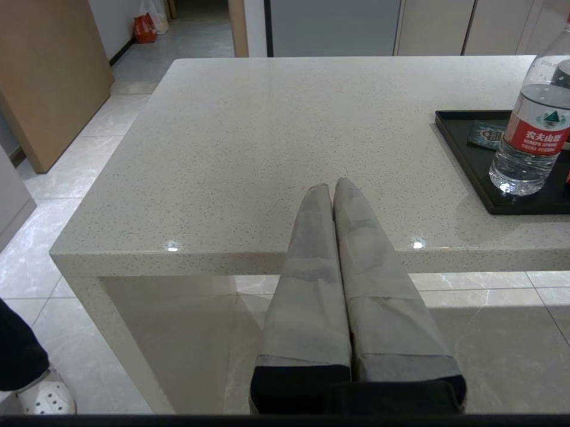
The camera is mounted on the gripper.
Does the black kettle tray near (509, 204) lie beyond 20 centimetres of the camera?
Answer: Yes.
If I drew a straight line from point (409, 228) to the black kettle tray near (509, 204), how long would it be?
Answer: 0.128 metres.
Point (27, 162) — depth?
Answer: 2.405 metres.
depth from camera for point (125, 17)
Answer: 4.335 metres.
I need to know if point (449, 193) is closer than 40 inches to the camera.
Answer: Yes.
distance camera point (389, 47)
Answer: 2.168 metres.
